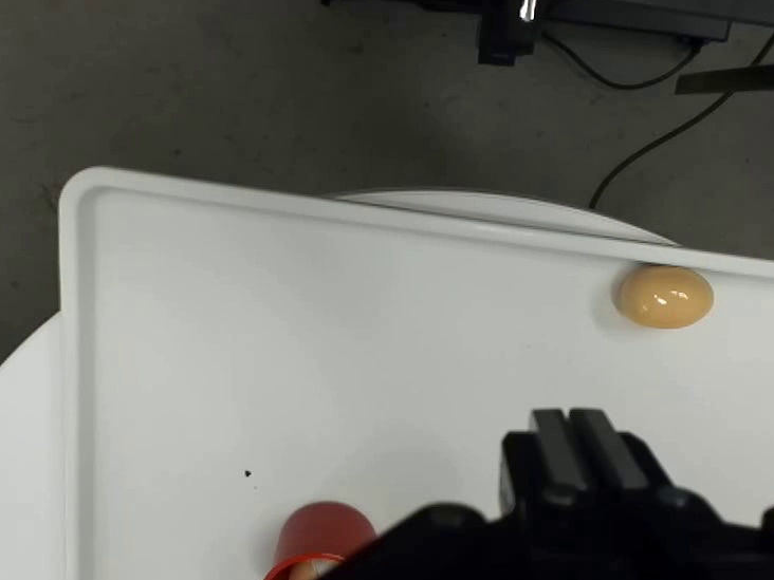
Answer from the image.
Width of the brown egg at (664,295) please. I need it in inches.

approximately 1.7 inches

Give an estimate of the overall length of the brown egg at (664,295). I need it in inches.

approximately 2.6 inches

